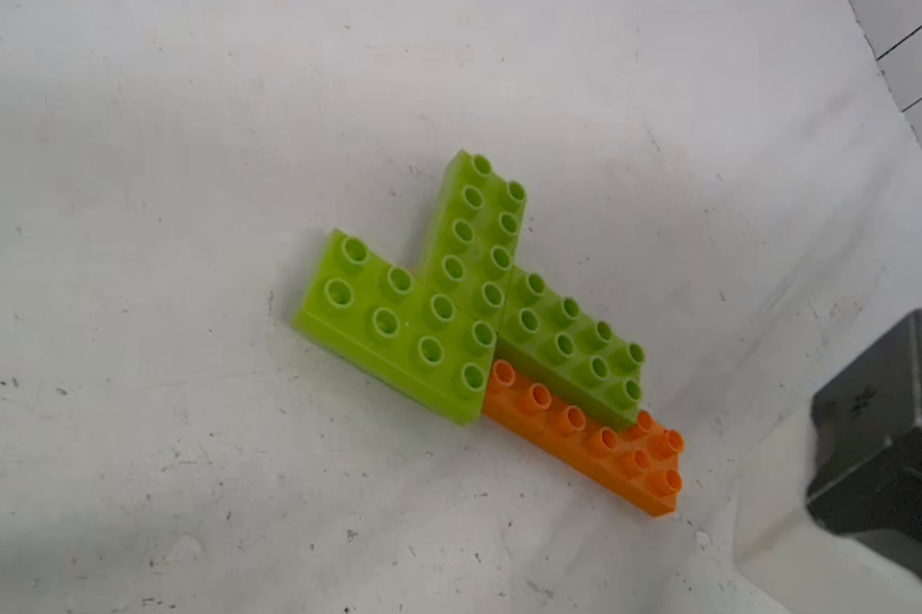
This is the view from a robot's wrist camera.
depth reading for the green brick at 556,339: 24.5 cm
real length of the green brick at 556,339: 6.1 cm
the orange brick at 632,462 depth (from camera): 25.3 cm
